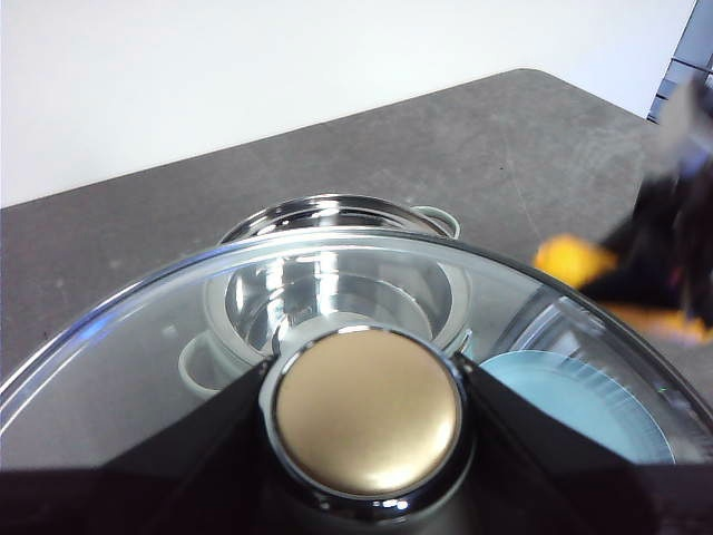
Measured from the camera, the spot at pixel x=558, y=176 is 823 mm away.
The distance from the camera to the spot at pixel x=13, y=351 is 546 mm.
The distance from the camera to the spot at pixel x=530, y=19 exceeds that to the spot at pixel x=37, y=168 by 356 mm.
The spot at pixel x=322, y=95 is at a depth of 910 mm.
Comparing how far the spot at pixel x=316, y=217 and the spot at pixel x=518, y=161 are from the camera, the farther is the spot at pixel x=518, y=161.
Taking depth into account, the spot at pixel x=322, y=95 and the spot at pixel x=37, y=168 are 465 mm apart.
